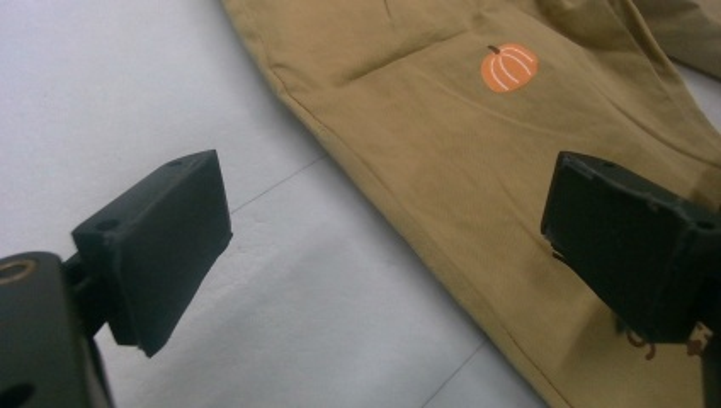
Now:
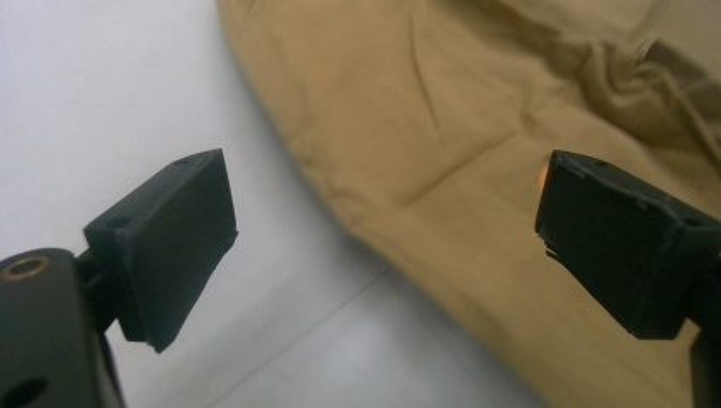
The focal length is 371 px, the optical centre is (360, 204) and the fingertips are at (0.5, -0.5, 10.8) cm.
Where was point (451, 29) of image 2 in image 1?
out of view
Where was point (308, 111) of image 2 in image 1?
out of view
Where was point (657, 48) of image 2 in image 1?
out of view
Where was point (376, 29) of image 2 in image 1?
out of view
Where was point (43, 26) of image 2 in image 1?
out of view
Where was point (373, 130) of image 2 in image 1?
[325, 17]
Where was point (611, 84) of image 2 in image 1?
out of view
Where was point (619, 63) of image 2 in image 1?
out of view
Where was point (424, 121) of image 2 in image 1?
[377, 10]
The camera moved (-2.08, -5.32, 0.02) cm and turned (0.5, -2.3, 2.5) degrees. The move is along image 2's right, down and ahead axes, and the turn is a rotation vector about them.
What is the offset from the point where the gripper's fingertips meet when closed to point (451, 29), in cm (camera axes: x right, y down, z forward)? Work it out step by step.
Same point in image 1: out of view, so can't triangulate
Depth ≈ 20.9 cm
Right of the camera = (x − centre x) × depth ÷ focal length = (451 − 360) × 20.9 ÷ 371 = 5.1 cm
Down from the camera = (y − centre y) × depth ÷ focal length = (29 − 204) × 20.9 ÷ 371 = -9.9 cm
From the fingertips = (right, down, depth) − fingertips = (5.1, -9.9, 20.9) − (0.5, -0.5, 10.8) = (4.6, -9.4, 10.1) cm
Between the fingers? no
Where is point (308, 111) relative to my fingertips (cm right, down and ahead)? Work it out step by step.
Same point in image 1: out of view, so can't triangulate
Depth ≈ 18.4 cm
Right of the camera = (x − centre x) × depth ÷ focal length = (308 − 360) × 18.4 ÷ 371 = -2.6 cm
Down from the camera = (y − centre y) × depth ÷ focal length = (111 − 204) × 18.4 ÷ 371 = -4.6 cm
From the fingertips = (right, down, depth) − fingertips = (-2.6, -4.6, 18.4) − (0.5, -0.5, 10.8) = (-3.1, -4.1, 7.6) cm
Between the fingers? no
